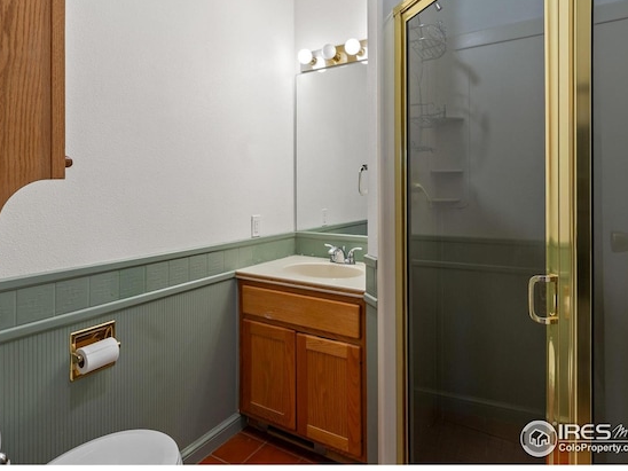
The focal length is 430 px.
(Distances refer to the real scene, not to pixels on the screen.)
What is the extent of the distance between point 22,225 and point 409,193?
1228mm

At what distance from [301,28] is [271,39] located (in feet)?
0.86

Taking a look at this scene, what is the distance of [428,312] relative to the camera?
4.55ft

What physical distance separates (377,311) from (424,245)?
0.32 metres

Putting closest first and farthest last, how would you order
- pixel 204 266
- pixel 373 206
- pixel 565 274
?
pixel 565 274 < pixel 373 206 < pixel 204 266

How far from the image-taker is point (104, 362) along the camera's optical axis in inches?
56.5

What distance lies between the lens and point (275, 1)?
2.35 meters

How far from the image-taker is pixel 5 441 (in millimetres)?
1253

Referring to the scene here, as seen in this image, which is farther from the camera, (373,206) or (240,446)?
(240,446)

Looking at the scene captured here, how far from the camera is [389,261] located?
152 cm

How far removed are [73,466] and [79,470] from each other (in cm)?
1

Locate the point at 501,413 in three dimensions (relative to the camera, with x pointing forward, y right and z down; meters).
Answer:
(1.11, 0.47, 0.45)

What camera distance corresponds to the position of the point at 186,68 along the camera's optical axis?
1.82 metres

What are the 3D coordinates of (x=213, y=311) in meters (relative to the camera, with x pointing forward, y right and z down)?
(1.99, -0.47, 0.35)

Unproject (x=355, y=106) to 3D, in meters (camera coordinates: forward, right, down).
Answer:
(2.36, 0.23, -0.71)

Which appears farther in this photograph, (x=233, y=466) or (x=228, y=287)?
(x=228, y=287)

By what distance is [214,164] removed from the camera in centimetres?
200

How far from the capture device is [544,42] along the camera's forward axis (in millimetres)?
916

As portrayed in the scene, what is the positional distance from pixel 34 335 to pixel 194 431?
90 cm

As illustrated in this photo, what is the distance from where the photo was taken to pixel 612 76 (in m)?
0.85

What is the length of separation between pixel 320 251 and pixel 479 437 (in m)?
1.45

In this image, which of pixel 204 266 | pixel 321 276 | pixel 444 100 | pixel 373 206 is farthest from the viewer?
pixel 321 276
